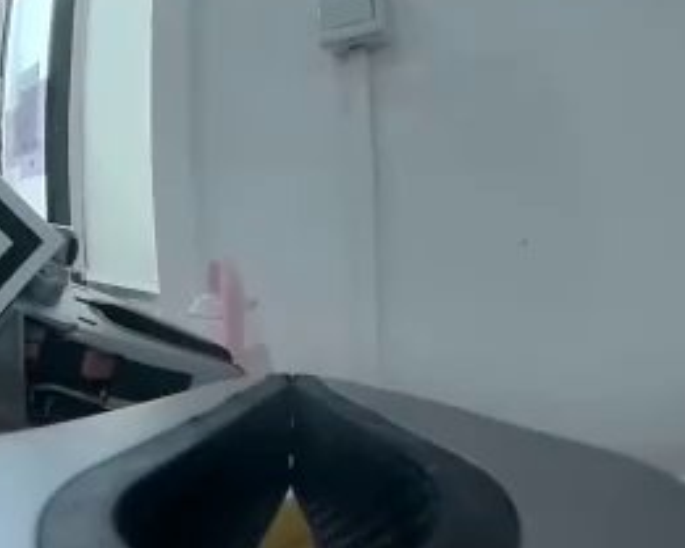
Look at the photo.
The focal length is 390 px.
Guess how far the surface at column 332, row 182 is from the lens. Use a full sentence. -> The camera is separated from the surface at column 332, row 182 by 49.4 centimeters.
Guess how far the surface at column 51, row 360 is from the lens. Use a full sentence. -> The camera is separated from the surface at column 51, row 360 by 15.1 centimeters.
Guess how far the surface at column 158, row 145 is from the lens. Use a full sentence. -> The camera is separated from the surface at column 158, row 145 by 57.5 centimeters.
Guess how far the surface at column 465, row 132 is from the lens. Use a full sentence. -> The camera is separated from the surface at column 465, row 132 by 41.8 centimeters.
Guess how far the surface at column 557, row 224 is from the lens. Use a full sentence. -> The camera is separated from the surface at column 557, row 224 by 39.8 centimeters.
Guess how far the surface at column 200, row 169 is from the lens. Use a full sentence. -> The camera is separated from the surface at column 200, row 169 by 57.2 centimeters.
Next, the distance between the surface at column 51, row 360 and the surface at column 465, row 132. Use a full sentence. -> The estimated distance from the surface at column 465, row 132 to the surface at column 51, row 360 is 42.5 centimeters.
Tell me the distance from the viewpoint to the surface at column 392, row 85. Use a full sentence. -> The surface at column 392, row 85 sits 43.8 centimeters from the camera.
